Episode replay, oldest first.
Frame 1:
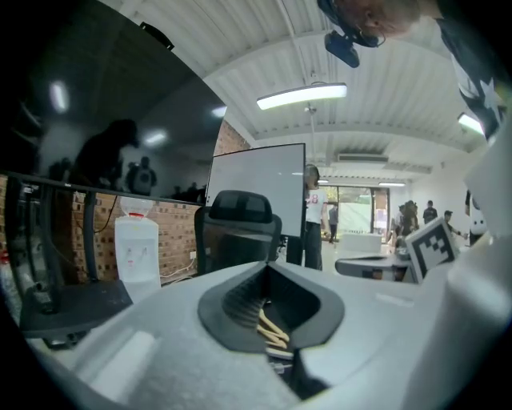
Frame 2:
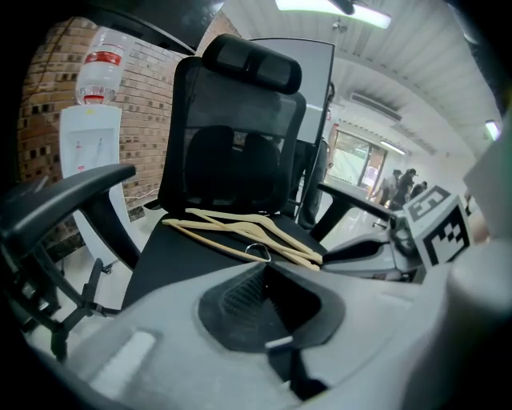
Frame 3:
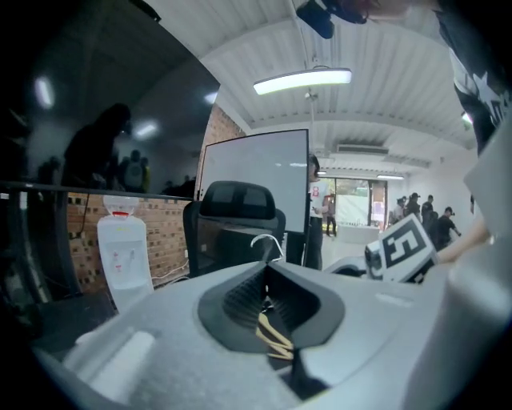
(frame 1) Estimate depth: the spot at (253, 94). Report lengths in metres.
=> 1.50 m.
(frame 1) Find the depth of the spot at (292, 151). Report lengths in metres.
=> 1.04 m.
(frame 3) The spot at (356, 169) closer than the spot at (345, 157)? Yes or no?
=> No.
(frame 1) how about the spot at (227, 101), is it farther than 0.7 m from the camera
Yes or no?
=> Yes.
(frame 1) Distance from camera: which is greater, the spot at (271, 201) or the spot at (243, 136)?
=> The spot at (243, 136).
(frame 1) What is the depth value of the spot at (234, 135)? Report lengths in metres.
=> 1.89 m.
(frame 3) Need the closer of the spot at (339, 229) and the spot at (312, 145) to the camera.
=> The spot at (312, 145).
